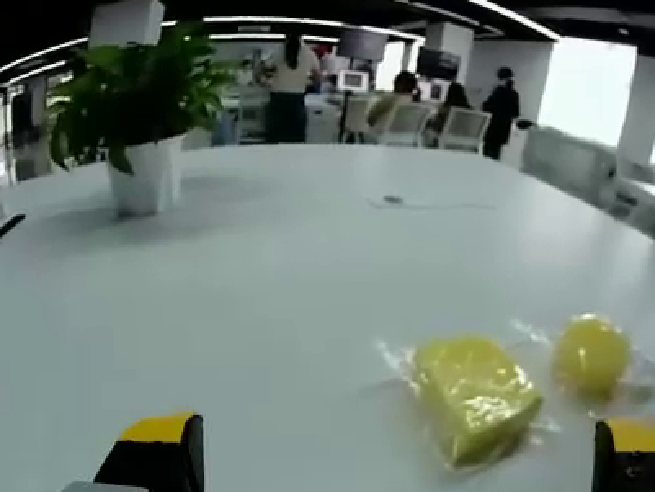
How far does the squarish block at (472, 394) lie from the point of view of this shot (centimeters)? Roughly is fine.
The squarish block at (472, 394) sits about 20 centimeters away.
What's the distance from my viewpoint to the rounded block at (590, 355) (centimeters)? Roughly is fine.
Somewhere near 23 centimeters.
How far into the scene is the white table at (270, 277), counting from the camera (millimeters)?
402 millimeters from the camera.
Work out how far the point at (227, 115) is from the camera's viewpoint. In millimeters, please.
Close to 2962 millimeters.
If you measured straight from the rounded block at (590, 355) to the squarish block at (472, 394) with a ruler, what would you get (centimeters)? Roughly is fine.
About 14 centimeters apart.
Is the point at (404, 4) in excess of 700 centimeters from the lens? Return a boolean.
false
